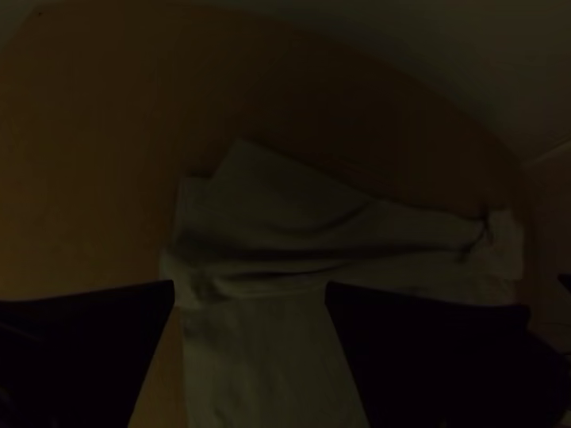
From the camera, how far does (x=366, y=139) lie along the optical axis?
30.3 centimetres

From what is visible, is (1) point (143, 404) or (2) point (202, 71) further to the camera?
(2) point (202, 71)

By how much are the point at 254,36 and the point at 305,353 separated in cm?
35.0

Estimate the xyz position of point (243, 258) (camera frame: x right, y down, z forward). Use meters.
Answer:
(-0.031, 0.034, 0.205)

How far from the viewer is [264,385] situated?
0.602 ft

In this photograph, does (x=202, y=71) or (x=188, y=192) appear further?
(x=202, y=71)

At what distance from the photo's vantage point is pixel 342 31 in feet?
1.184

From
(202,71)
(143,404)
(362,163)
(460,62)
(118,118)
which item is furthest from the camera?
(460,62)

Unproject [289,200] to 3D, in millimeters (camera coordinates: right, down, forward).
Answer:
(3, -12, 233)

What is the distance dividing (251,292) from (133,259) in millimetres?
92

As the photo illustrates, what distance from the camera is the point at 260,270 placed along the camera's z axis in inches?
8.17

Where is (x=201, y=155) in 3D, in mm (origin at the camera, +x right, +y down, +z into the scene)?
(-69, -49, 218)

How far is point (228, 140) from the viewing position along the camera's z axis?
9.11 inches

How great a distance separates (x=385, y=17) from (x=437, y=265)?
1.193 ft

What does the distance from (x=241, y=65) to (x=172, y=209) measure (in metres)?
0.178

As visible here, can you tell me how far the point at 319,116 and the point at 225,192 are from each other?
14.1 cm

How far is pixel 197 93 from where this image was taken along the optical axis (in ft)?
0.766

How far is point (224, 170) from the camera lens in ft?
0.723

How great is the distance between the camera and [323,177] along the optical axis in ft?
0.846

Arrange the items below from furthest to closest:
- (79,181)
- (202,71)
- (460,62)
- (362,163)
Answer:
1. (460,62)
2. (362,163)
3. (202,71)
4. (79,181)

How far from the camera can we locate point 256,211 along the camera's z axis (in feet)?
0.720

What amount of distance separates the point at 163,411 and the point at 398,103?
45.8 centimetres

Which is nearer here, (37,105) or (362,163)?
(37,105)
